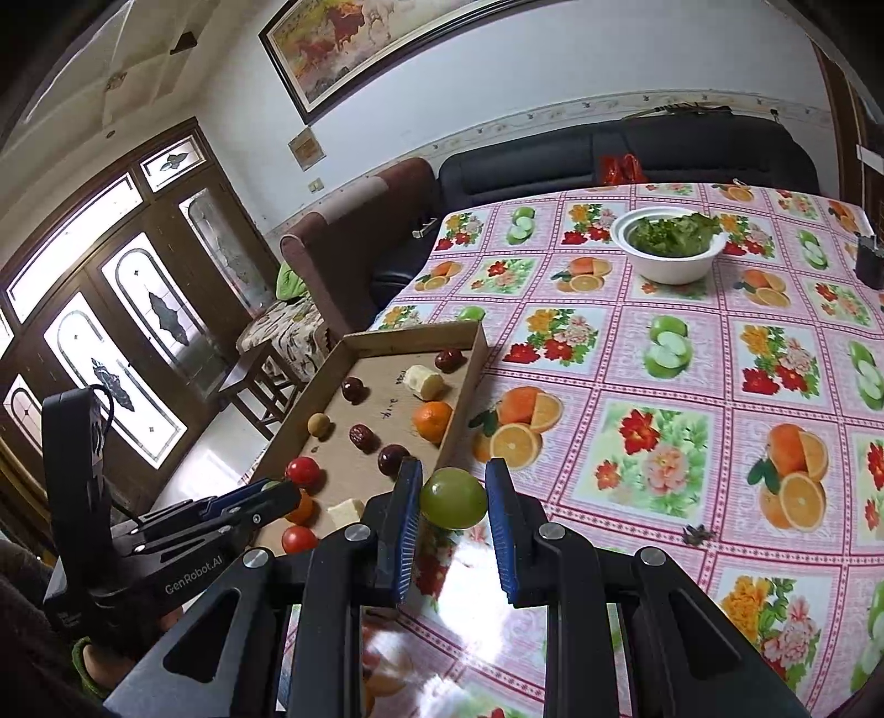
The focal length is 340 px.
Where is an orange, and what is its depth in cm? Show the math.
Pixel: (431, 420)
Opposite edges: (423, 438), (437, 401)
Size in the image = √((437 − 423)² + (438 − 401)²) = 40 px
True size ≈ 3.5 cm
Distance from the camera = focal length × true size ÷ size in the image = 340 × 3.5 ÷ 40 = 29.8 cm
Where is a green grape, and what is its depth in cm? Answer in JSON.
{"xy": [452, 497], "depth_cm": 11.0}
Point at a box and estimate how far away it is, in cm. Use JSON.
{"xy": [375, 357], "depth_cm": 45.0}
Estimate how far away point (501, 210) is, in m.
0.558
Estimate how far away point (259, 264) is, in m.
2.862
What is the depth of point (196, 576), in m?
0.091
